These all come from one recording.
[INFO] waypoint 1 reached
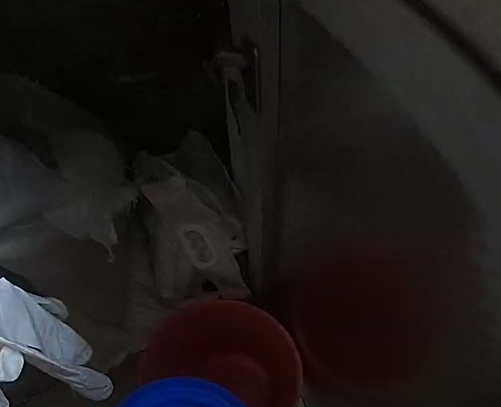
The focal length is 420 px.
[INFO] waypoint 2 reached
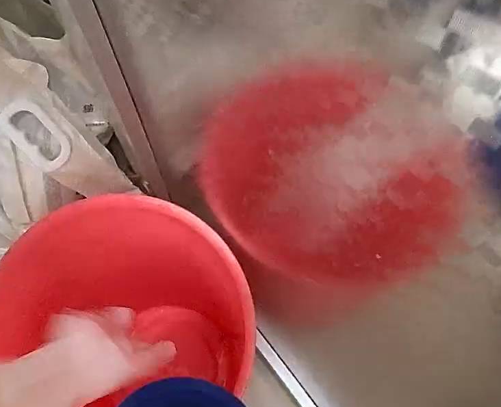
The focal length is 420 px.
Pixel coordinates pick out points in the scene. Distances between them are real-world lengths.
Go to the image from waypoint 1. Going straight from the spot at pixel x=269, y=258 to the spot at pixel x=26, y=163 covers 29 cm.
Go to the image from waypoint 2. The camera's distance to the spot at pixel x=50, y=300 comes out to 37 cm.
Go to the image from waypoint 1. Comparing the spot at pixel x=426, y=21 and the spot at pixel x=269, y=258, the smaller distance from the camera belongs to the spot at pixel x=426, y=21.
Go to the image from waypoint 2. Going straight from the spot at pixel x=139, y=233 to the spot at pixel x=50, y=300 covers 12 cm.
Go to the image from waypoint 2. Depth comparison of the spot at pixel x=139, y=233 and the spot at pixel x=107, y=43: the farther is the spot at pixel x=139, y=233.
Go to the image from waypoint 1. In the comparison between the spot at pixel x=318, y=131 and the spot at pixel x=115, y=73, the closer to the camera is the spot at pixel x=318, y=131.
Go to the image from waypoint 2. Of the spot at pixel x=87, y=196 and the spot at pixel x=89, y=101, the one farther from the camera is the spot at pixel x=87, y=196.
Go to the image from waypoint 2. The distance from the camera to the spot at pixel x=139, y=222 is 35 cm.
